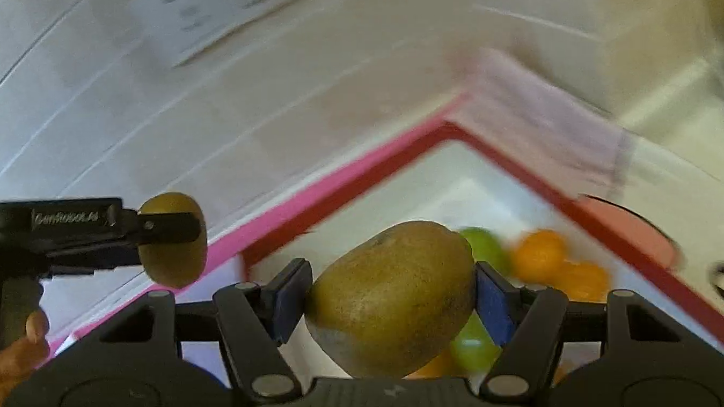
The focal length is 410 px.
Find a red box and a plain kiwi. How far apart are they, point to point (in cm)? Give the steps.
Red box: at (654, 264), depth: about 17.4 cm
Plain kiwi: at (391, 299), depth: about 11.1 cm
Offset across the image: about 13.7 cm
Depth offset = 17.4 - 11.1 = 6.3 cm
Straight-line distance = sqrt(offset across the image^2 + depth offset^2) = sqrt(13.7^2 + 6.3^2) = 15.1 cm
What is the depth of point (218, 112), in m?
0.396
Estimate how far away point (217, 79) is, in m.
0.380
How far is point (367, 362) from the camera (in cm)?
11.2
